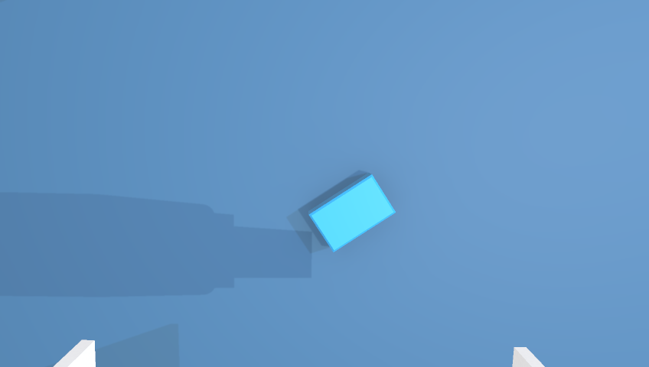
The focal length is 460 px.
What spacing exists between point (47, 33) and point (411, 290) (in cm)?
21.4

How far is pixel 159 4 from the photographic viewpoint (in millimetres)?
214

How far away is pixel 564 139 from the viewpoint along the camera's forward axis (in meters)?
0.230

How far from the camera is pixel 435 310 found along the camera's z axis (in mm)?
236

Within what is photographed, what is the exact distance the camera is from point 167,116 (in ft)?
0.719

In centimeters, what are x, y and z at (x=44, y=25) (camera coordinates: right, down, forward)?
(-13.0, -7.3, 21.2)

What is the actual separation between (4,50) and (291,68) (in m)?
0.133

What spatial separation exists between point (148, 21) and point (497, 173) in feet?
0.603

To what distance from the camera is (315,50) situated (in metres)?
0.219

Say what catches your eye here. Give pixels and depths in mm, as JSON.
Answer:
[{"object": "block", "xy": [351, 212], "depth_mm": 216}]

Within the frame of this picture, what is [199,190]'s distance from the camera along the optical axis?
0.224m

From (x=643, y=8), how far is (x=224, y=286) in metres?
0.247

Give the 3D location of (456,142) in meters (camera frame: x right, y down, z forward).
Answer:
(0.065, -0.020, 0.227)

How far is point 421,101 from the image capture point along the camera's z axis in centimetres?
22.4

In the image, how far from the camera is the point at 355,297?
0.233 m
